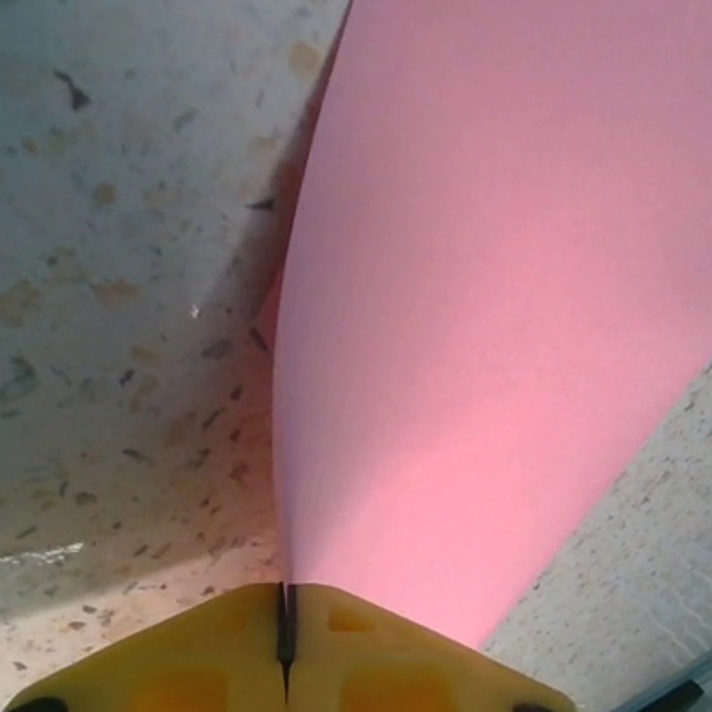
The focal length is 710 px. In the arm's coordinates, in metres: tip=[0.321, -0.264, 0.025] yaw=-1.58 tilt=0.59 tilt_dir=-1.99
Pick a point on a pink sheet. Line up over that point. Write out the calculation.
Pink sheet: pixel (551, 255)
Where the gripper would land: (236, 546)
Offset right in the picture: about 0.052 m
Offset up in the picture: about 0.033 m
Picture right, in the arm's axes = (cos(yaw), sin(yaw)) = (cos(-1.58), sin(-1.58)) = (-0.009, -1.000)
Picture up, in the arm's axes = (-sin(yaw), cos(yaw)) = (1.000, -0.009)
Move = offset right * picture right + offset up * picture up = 0.052 * (-0.009, -1.000) + 0.033 * (1.000, -0.009) = (0.033, -0.052) m
Target = tip + move = (0.321, -0.264) + (0.033, -0.052) = (0.354, -0.316) m
Length of the move = sqrt(0.033^2 + (-0.052)^2) = 0.062 m
Lined up to begin with (within 0.02 m)? 0.062 >= 0.02, so no
